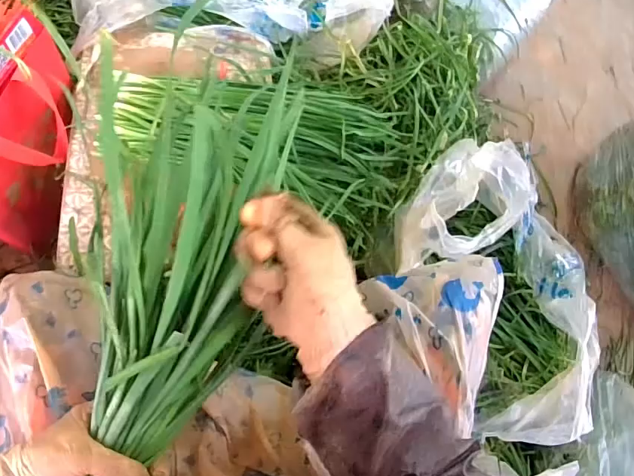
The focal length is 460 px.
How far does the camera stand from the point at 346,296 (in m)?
0.333

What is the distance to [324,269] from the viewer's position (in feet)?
1.081

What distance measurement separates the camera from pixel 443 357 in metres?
0.492

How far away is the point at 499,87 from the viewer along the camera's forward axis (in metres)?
1.283

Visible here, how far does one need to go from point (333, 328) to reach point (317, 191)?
34.4 centimetres

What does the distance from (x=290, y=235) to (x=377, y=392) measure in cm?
12.9

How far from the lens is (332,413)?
336mm

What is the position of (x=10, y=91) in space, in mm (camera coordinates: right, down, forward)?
(-405, -207, 505)

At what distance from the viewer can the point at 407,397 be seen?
32.6cm

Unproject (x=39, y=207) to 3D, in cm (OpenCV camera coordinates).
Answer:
(-49.0, -5.5, 71.7)

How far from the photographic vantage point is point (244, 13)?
74.2 cm

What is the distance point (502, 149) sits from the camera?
0.816 m

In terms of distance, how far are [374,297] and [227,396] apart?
0.730ft

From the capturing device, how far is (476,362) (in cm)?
50.8

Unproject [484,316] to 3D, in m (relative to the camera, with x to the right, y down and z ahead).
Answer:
(0.209, 0.092, 0.532)

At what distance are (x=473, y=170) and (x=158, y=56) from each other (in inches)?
21.11

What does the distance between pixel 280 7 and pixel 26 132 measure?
0.515m

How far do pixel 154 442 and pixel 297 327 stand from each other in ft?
0.489
